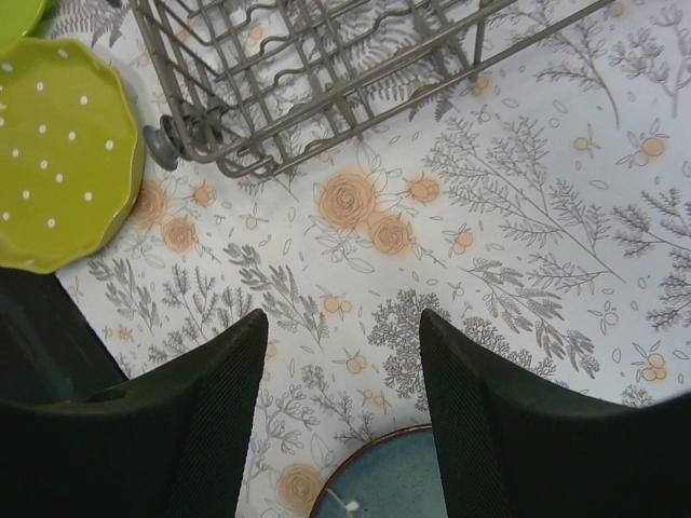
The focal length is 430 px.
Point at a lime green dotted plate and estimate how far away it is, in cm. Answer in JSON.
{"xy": [70, 142], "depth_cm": 35.7}
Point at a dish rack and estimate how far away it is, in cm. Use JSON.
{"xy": [270, 81], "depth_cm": 32.6}
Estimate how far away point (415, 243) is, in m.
0.30
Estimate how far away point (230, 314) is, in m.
0.33
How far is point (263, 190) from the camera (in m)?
0.33
